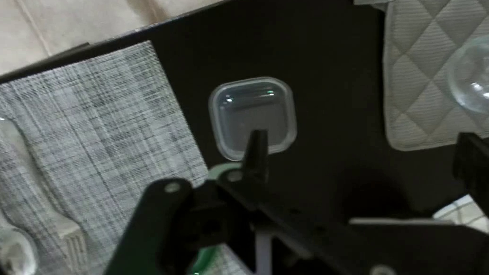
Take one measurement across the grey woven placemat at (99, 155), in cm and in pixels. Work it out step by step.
Real size ≈ 19.7 cm
Edges: (0, 201), (183, 118)
Size in the image = √((183 - 0)² + (201 - 118)²) = 201 px
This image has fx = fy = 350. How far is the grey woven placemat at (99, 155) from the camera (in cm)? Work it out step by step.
Depth = focal length × real size / size in the image = 350 × 19.7 / 201 = 34.3 cm
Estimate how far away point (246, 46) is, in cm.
36.9
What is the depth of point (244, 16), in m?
0.360
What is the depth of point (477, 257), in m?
0.079
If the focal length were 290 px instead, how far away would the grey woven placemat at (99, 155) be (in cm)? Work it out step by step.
Depth = focal length × real size / size in the image = 290 × 19.7 / 201 = 28.4 cm
